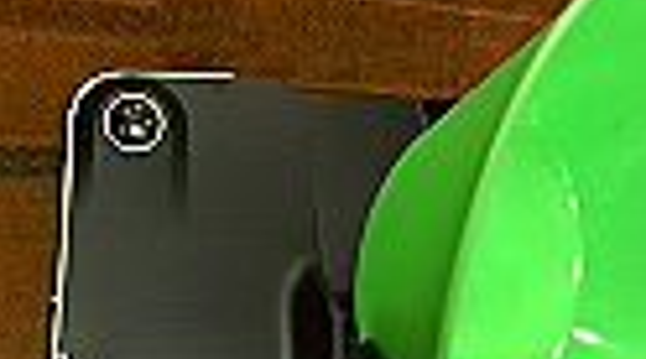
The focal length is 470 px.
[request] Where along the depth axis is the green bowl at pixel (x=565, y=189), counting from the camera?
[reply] Close to 0.175 m.
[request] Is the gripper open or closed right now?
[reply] Can't tell from this view
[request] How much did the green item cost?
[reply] I can't tell its price from a photo.
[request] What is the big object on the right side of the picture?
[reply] A green bowl
